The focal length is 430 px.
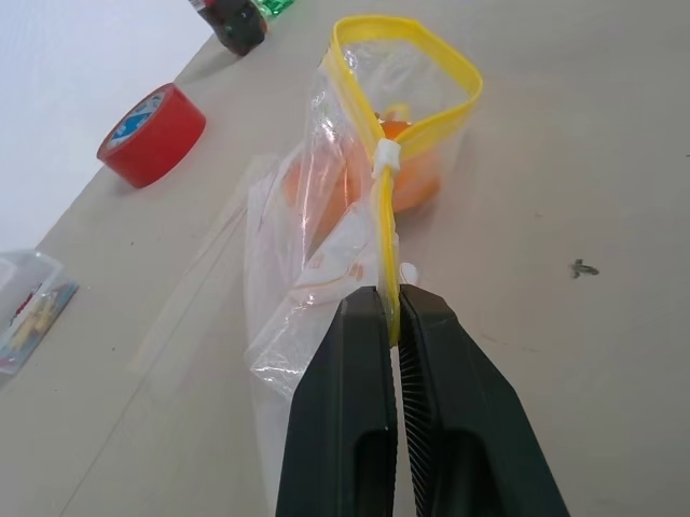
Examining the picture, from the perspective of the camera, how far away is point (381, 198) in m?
0.100

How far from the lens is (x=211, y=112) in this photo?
45.9cm

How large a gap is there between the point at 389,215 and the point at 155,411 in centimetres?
18.4

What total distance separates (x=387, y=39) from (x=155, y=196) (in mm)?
306

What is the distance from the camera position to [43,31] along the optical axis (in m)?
0.536

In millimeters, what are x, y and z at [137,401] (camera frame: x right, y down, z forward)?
(-114, 77, 231)

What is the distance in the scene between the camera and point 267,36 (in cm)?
50.8

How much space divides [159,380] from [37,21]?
55.8 cm

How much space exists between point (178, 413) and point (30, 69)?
21.79 inches

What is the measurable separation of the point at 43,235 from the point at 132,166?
25.3 centimetres

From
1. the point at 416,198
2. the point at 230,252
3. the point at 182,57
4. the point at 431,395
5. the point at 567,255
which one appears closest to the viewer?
the point at 431,395

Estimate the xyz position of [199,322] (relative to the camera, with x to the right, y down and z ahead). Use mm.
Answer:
(-82, 35, 242)

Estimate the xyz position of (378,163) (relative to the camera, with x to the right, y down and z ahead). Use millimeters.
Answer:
(9, -25, 109)

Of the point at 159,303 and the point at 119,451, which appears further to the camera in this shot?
the point at 159,303

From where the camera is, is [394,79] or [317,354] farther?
[394,79]

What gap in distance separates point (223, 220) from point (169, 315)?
75 mm

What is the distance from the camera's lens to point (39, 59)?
53.6 cm

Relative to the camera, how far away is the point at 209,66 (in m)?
0.576

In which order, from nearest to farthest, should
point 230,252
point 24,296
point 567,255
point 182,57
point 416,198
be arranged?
point 567,255
point 416,198
point 230,252
point 24,296
point 182,57

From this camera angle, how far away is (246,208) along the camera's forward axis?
0.290 metres

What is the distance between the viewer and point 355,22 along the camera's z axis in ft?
0.540

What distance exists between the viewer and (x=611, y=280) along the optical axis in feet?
0.443
